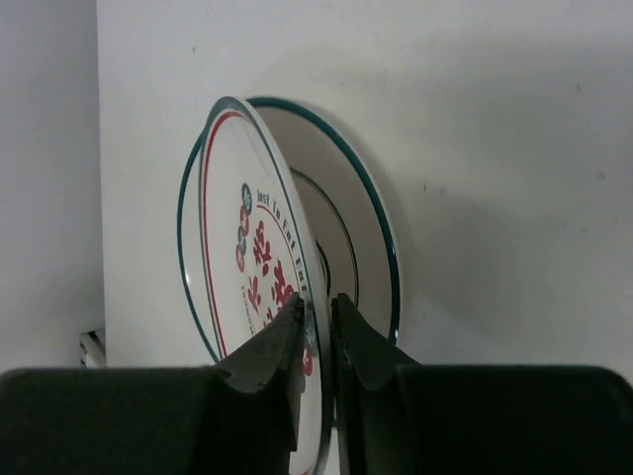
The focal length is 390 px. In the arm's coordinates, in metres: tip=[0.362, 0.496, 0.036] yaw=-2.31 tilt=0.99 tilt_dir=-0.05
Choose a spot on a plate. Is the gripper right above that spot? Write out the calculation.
Plate: at (343, 205)
Spot straight below the gripper: (380, 281)
Error right in the picture ≈ -0.022 m
Error up in the picture ≈ 0.034 m
Picture right, in the arm's axes = (cos(yaw), sin(yaw)) = (cos(-2.31), sin(-2.31)) = (-0.674, -0.739)
Picture up, in the arm's axes = (-sin(yaw), cos(yaw)) = (0.739, -0.674)
Move = error right × picture right + error up × picture up = -0.022 × (-0.674, -0.739) + 0.034 × (0.739, -0.674) = (0.040, -0.007) m
Goal = tip + move = (0.362, 0.496) + (0.040, -0.007) = (0.402, 0.489) m
Length of the move = √(0.040² + (-0.007)²) = 0.041 m
Lined up (within 0.02 m)? 0.041 ≥ 0.02, so no
